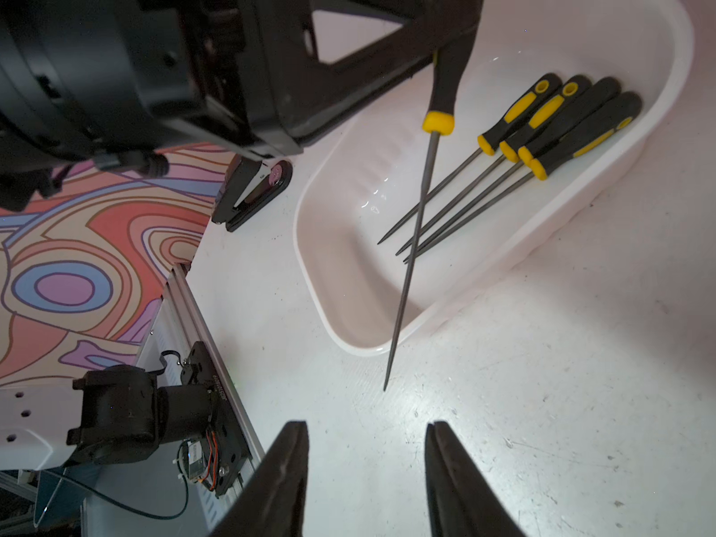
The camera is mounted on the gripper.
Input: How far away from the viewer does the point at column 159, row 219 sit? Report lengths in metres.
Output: Its depth is about 0.54 metres.
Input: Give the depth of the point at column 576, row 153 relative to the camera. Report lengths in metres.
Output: About 0.19 metres from the camera.
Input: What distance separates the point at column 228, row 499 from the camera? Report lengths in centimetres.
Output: It's about 37 centimetres away.
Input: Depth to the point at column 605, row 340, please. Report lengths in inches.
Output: Looks like 7 inches.
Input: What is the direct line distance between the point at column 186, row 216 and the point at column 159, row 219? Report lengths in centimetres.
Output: Approximately 4 centimetres.
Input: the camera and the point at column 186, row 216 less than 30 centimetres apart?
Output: no
